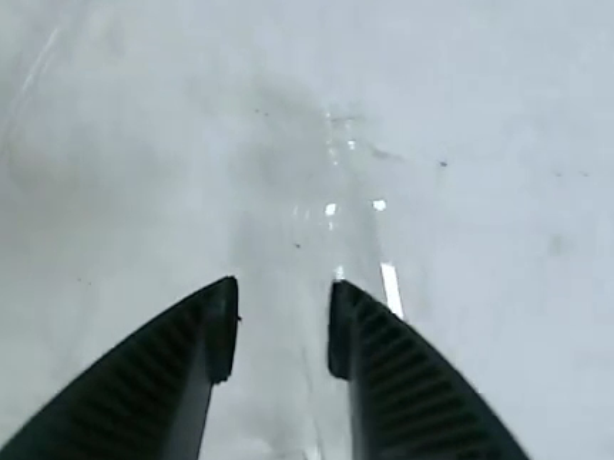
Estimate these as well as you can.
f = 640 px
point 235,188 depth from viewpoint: 21.2 centimetres.
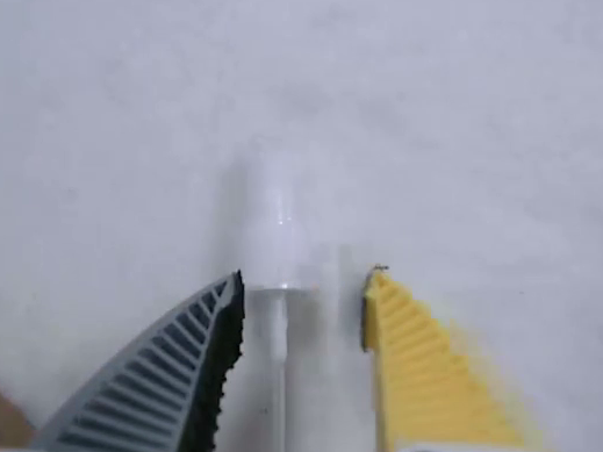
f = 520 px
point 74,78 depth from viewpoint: 18.4 centimetres.
